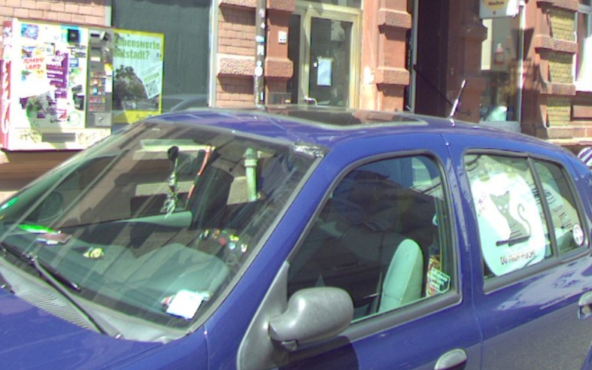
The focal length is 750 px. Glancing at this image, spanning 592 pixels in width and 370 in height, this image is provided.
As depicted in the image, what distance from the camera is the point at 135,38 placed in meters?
6.88

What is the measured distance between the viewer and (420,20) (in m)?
10.5

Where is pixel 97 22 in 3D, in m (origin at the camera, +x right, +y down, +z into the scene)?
(-1.80, -1.41, 6.54)

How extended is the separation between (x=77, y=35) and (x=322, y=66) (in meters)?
4.35

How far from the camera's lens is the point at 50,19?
620 centimetres

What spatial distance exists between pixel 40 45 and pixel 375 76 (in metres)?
4.37

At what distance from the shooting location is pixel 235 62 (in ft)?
24.9

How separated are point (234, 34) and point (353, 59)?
2.01 m

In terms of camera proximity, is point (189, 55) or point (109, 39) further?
point (189, 55)

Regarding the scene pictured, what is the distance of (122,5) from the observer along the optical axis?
22.1 ft

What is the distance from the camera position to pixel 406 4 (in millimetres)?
10635

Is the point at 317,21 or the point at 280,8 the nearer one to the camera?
the point at 280,8

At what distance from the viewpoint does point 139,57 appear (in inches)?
273

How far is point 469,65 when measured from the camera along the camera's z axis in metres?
12.4

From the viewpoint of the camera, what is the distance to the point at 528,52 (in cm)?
1167

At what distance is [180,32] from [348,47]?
2.60 meters

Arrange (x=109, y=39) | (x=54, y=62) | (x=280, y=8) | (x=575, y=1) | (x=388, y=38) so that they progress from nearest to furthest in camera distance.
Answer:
1. (x=54, y=62)
2. (x=109, y=39)
3. (x=280, y=8)
4. (x=388, y=38)
5. (x=575, y=1)

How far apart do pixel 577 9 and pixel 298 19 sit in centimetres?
639

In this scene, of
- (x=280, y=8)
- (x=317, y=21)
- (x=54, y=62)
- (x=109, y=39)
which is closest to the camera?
(x=54, y=62)

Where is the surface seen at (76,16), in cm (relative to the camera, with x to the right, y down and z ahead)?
(-194, -143, 638)

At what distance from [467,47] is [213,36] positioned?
14.2ft

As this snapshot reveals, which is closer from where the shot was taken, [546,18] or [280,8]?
[280,8]

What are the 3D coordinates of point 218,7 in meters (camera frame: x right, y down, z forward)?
(-0.79, -1.74, 7.47)
